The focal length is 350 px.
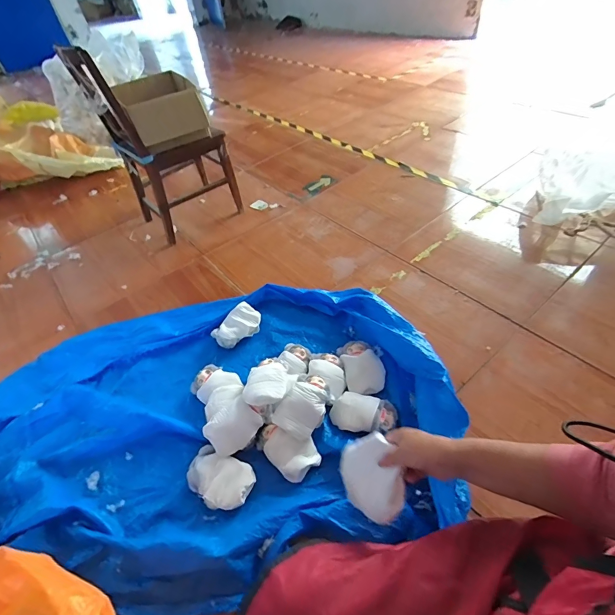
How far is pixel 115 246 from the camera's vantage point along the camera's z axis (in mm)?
1684

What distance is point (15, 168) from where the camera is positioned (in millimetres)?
2019

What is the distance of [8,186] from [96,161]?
74.8 centimetres

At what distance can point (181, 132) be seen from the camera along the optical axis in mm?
1381

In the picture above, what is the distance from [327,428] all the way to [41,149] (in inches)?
88.88

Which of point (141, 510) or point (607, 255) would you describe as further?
point (607, 255)

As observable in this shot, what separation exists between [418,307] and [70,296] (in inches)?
55.42

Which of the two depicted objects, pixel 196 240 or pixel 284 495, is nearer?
pixel 284 495

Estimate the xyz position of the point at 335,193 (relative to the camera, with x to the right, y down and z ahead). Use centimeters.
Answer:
(14.1, -57.7, 178.9)

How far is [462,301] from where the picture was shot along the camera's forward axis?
4.189 feet

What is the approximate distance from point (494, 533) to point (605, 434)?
763mm

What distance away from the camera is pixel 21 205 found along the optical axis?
6.697ft

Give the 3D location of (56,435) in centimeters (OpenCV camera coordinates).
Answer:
(-73.9, 37.6, 103.9)

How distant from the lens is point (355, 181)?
182.8 cm

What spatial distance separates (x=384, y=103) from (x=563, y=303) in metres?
2.00

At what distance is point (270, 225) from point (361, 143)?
1128 mm

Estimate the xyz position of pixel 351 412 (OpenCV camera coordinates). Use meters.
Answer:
(0.122, 0.291, 0.974)

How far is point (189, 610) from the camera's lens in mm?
760

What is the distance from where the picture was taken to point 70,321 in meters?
1.41

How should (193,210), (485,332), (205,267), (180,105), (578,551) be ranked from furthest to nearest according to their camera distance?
(193,210)
(205,267)
(180,105)
(485,332)
(578,551)

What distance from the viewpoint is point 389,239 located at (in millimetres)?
1603

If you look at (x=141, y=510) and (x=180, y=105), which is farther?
(x=180, y=105)

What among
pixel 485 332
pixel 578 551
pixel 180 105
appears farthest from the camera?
pixel 180 105
